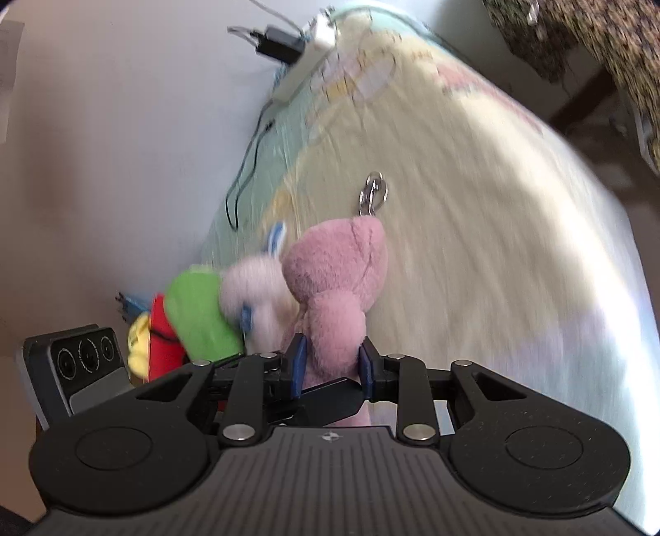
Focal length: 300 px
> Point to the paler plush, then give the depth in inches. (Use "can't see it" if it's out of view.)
(x=258, y=296), 10.3 inches
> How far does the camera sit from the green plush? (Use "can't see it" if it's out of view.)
Around 11.0 inches.
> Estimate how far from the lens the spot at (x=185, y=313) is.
11.0 inches.
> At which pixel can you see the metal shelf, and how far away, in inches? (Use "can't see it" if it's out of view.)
can't see it
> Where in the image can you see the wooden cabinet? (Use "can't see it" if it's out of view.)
can't see it
